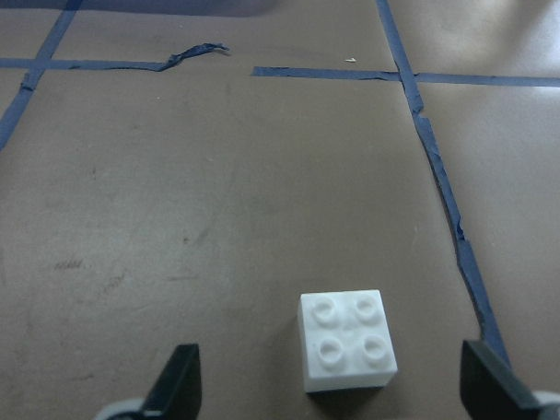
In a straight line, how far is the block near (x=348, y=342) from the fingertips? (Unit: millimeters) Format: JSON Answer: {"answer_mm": 12}
